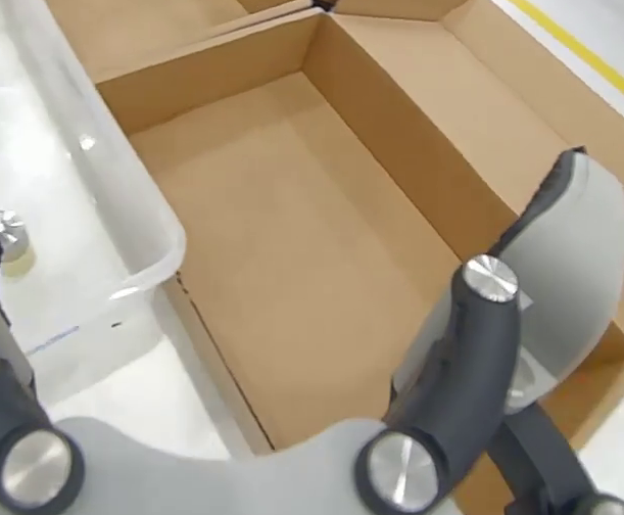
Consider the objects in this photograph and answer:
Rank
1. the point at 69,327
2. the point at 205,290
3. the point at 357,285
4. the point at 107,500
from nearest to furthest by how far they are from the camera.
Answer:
the point at 107,500, the point at 69,327, the point at 205,290, the point at 357,285

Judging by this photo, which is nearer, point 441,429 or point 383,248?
point 441,429

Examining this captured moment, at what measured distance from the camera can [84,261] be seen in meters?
0.316

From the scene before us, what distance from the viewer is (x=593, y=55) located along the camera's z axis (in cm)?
175.5

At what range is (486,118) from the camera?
42.3 cm

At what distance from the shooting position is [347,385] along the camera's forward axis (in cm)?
34.0

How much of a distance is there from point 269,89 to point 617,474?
1.226ft

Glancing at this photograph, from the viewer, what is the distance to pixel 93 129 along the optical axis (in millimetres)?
260

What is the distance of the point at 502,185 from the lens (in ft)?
1.195

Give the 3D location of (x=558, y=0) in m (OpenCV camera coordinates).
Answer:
(0.983, -0.997, 1.873)

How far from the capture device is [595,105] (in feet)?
1.644

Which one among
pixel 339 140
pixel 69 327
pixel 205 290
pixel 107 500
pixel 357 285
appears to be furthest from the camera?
pixel 339 140

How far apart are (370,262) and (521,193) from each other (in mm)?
120

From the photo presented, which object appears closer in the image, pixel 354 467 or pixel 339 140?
pixel 354 467

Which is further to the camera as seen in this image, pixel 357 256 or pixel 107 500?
pixel 357 256

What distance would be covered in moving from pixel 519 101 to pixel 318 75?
0.726 feet

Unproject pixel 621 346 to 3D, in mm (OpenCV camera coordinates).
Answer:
(185, 53, 335)

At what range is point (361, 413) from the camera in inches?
13.27

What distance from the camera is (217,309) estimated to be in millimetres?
329

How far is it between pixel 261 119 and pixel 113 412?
239mm

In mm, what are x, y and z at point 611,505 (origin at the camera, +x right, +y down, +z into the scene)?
(43, 36, 84)

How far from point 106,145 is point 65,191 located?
3.81 inches

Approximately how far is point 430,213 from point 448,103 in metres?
0.090
